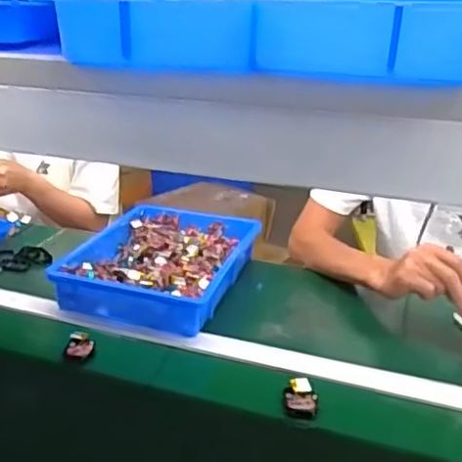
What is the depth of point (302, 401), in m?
0.714
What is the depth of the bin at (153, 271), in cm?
105.1
